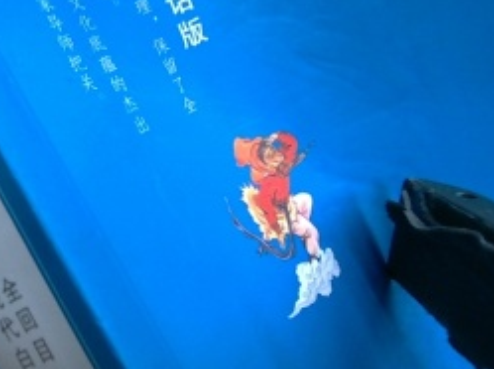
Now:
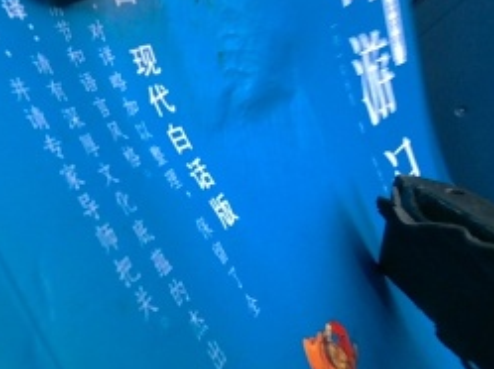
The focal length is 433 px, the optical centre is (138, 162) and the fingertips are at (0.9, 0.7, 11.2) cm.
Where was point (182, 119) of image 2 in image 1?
[198, 14]
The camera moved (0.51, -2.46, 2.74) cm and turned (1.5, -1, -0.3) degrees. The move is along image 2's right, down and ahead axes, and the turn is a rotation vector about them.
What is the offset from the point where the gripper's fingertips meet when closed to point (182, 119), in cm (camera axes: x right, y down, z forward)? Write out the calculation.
Same point in image 1: (198, 14)
Lens distortion: small
Without the rotation = (198, 14) rotated by (-1.5, 1, 0.3) degrees = (206, 27)
Parallax in y = 27 - 119 = -92 px
Pixels from centre = 27 - 162 = -135 px
Depth = (focal length * move down - pixels from centre * move ahead) / parallax = (433 * (-2.46) - (-135) * 2.74) / (-92) = (-1065.18 - (-369.9)) / (-92) = -695.28 / (-92) = 7.6 cm
Right of the camera = (x - centre x) * depth / focal length = (182 - 138) * 7.6 / 433 = 0.8 cm
Down from the camera = (y - centre y) * depth / focal length = (119 - 162) * 7.6 / 433 = -0.8 cm
From the fingertips = (right, down, depth) - fingertips = (0.8, -0.8, 7.6) - (0.9, 0.7, 11.2) = (-0.1, -1.5, -3.6) cm
Between the fingers? no
